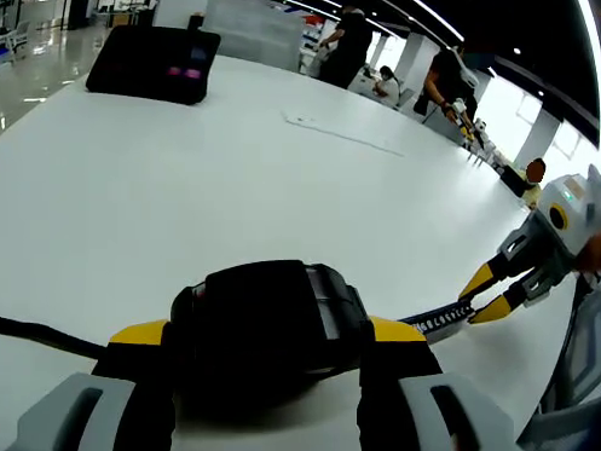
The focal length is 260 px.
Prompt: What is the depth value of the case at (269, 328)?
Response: 78 millimetres.

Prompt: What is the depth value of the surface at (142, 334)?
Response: 81 millimetres.

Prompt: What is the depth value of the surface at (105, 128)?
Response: 246 millimetres.

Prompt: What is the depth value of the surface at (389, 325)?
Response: 98 millimetres.

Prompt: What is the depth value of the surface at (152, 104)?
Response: 330 millimetres.

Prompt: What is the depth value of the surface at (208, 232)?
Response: 203 millimetres.

